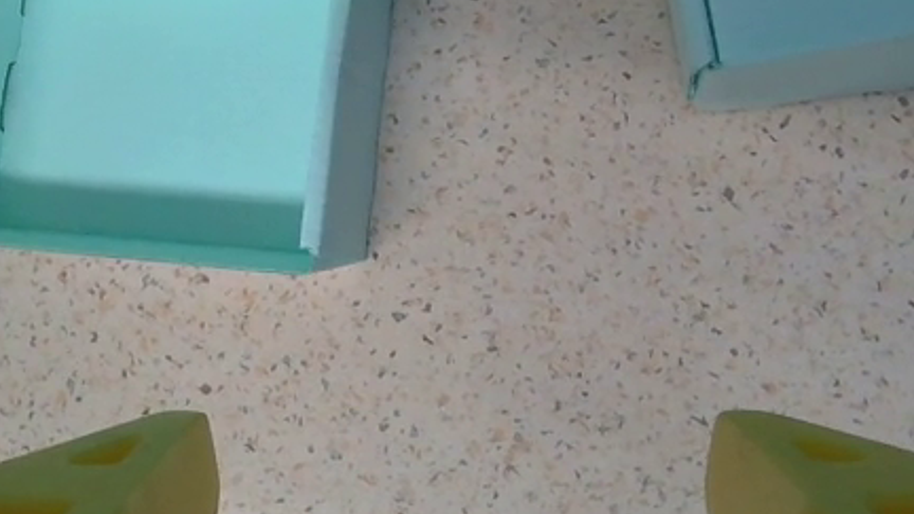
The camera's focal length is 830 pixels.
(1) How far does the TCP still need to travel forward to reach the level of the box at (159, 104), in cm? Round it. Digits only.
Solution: 20
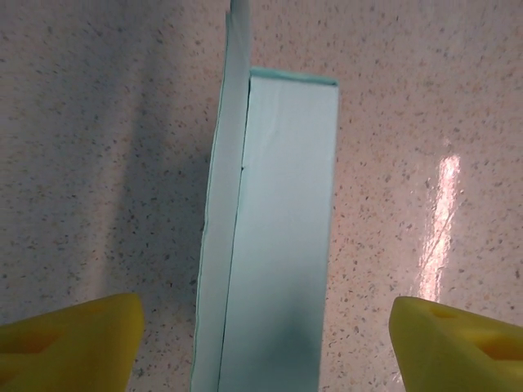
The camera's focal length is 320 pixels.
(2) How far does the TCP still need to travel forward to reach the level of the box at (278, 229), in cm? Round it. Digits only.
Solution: 4
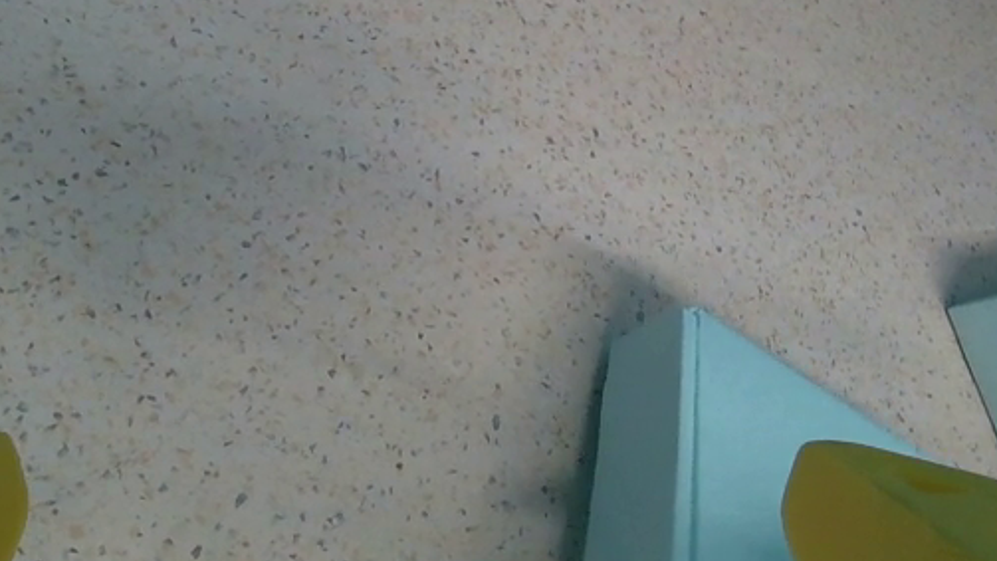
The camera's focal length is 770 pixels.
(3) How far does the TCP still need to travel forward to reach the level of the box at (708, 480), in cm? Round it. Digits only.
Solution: 10
